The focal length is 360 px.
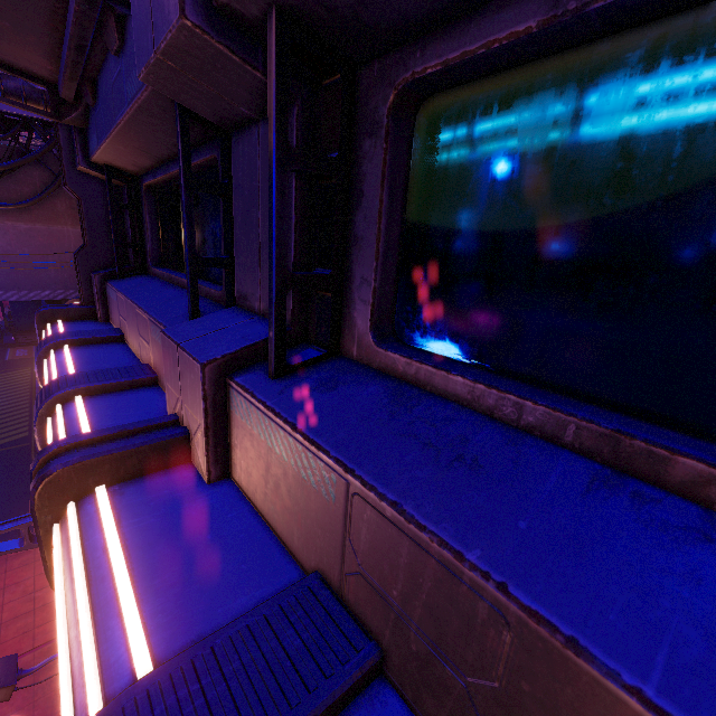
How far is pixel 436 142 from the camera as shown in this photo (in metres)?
1.60

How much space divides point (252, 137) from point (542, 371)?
2.19m

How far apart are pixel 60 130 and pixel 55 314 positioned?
2.67 m

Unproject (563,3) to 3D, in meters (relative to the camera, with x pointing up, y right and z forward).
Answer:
(1.01, 0.59, 1.02)

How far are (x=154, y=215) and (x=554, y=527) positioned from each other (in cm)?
618

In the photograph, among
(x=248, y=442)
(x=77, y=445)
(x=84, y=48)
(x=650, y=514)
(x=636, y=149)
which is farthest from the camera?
(x=84, y=48)

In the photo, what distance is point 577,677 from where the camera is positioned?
712 mm

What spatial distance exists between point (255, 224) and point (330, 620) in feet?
7.28

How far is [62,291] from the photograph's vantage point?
57.1 ft

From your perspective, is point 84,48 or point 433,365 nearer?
point 433,365

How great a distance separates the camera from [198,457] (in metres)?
2.19

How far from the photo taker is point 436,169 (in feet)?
5.30

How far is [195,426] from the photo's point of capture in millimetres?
2150

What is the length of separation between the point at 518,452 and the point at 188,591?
1416mm

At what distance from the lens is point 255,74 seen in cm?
172

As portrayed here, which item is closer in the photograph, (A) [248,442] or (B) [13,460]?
(A) [248,442]

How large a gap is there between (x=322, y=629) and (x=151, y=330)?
307cm

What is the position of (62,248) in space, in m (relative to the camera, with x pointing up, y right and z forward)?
(4.71, -12.77, 15.45)

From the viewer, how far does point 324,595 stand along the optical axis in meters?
1.39

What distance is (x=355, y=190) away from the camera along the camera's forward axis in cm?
179

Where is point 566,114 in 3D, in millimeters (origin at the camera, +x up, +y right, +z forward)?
(820, 703, 1207)

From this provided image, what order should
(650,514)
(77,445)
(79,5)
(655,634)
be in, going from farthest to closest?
1. (79,5)
2. (77,445)
3. (650,514)
4. (655,634)

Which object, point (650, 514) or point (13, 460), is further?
point (13, 460)
